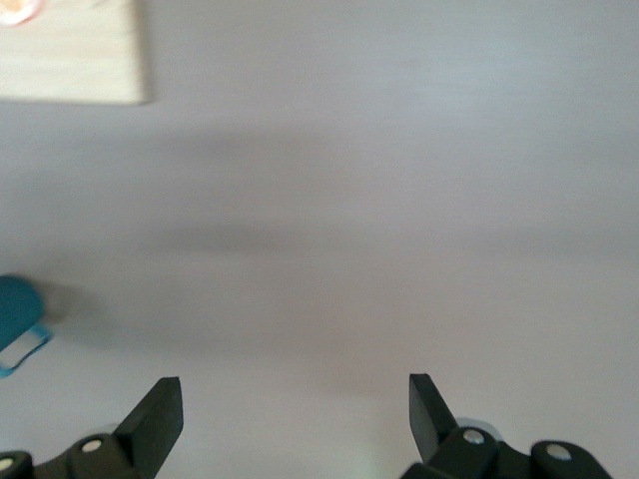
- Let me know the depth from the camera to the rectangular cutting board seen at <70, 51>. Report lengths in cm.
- It's roughly 38.8 centimeters from the lens.
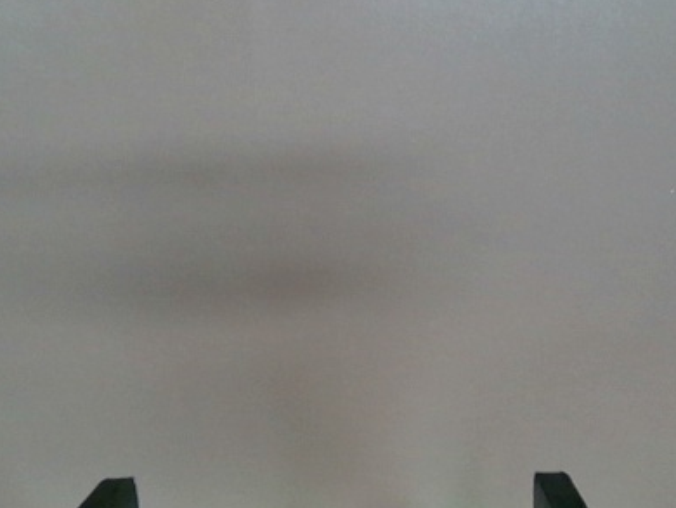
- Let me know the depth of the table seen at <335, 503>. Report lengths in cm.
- It's roughly 70.7 centimeters from the lens.
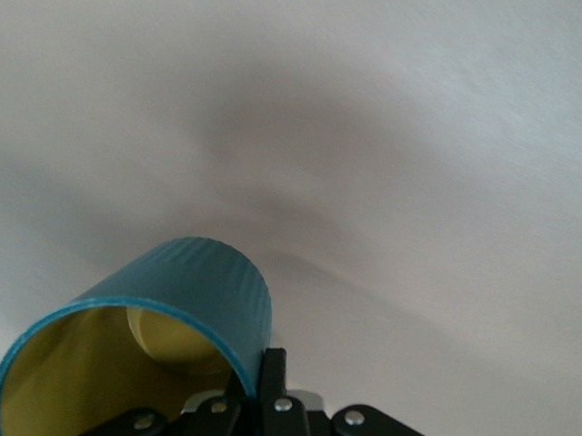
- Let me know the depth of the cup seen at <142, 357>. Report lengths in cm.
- It's roughly 20.8 centimeters from the lens.
